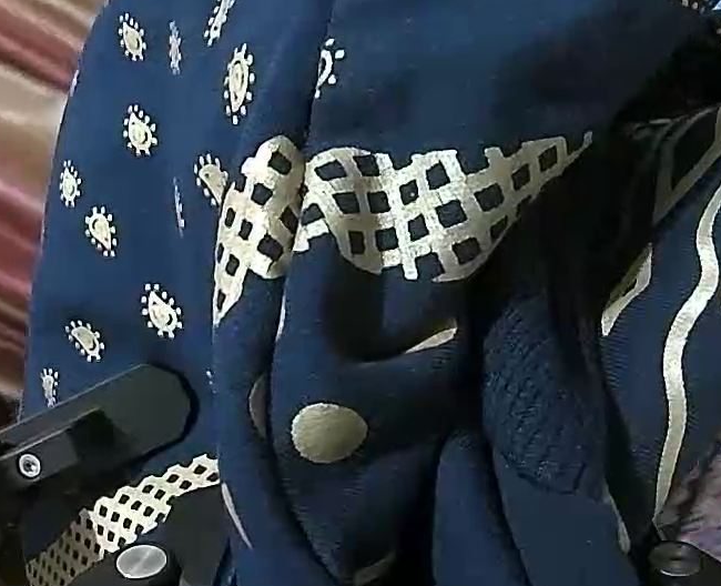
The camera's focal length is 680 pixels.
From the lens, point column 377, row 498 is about nine centimetres away.
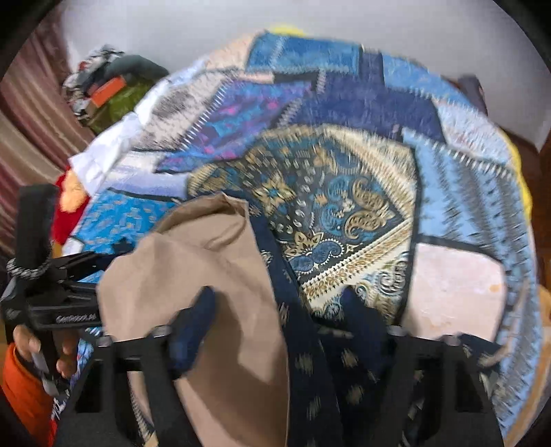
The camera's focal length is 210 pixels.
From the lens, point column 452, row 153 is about seventeen centimetres away.
